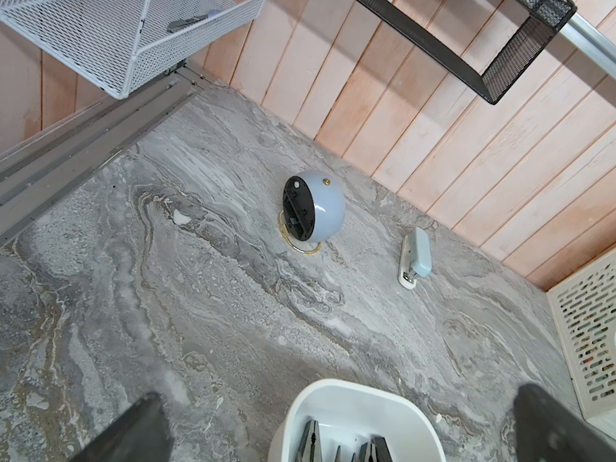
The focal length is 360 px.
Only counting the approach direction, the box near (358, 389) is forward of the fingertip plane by 15.9 centimeters.
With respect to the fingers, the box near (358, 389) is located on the right.
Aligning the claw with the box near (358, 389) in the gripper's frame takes 1.7 centimeters right and 20.8 centimeters down.
